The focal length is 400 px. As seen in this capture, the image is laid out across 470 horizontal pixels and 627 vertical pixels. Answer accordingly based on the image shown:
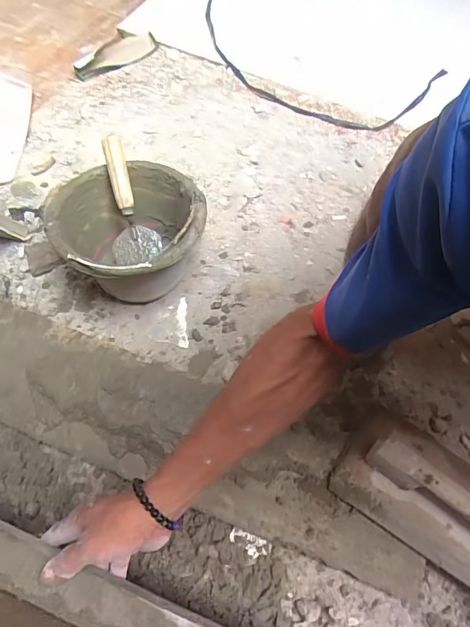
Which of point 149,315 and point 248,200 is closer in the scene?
point 149,315

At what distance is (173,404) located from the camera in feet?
1.953

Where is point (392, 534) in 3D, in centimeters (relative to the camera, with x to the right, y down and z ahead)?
(21.3, 29.7, 54.3)

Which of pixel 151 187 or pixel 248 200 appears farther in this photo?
pixel 248 200

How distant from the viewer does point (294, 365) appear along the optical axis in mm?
385

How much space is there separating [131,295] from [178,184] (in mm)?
208

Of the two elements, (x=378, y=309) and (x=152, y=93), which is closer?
(x=378, y=309)

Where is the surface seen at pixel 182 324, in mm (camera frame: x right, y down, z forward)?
(-93, 19, 717)

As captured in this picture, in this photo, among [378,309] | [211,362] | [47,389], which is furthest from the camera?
[211,362]

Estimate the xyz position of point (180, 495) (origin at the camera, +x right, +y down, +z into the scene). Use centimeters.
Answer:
(-5.1, 17.0, 37.7)

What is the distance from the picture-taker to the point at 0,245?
79.6 centimetres

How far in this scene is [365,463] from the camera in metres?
0.580

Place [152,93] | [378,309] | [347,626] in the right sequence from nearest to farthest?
[378,309]
[347,626]
[152,93]

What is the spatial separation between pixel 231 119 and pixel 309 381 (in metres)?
0.792

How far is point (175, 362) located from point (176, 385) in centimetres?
7.7

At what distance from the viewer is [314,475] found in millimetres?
583

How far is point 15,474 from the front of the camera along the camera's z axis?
0.607 meters

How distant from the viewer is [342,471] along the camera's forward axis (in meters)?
0.578

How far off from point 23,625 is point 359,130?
1.102 m

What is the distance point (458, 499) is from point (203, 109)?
37.75 inches

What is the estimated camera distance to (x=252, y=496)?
0.572 metres

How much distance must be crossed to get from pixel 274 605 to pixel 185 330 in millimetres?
423

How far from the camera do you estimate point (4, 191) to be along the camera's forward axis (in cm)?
88.2
